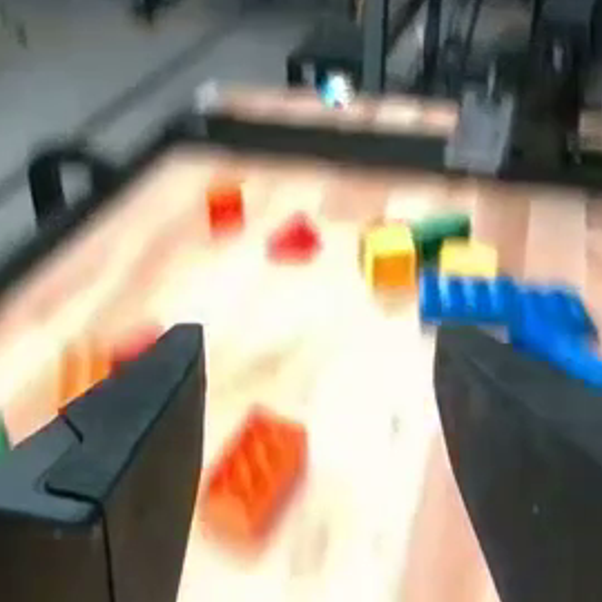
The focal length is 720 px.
Operator: After rotating the frame by 180°, which direction from the orange block at (x=257, y=471), left or right, would you look to find the yellow block at (x=464, y=257)?
Robot: left
Operator: After turning the printed photo 180 degrees, which side of the orange block at (x=257, y=471) is the yellow block at (x=464, y=257) on, left or right?
Robot: left
Operator: A shout from the camera bounces off each object. Which of the orange block at (x=257, y=471) or the yellow block at (x=464, y=257) sends its echo back quicker?
Robot: the orange block
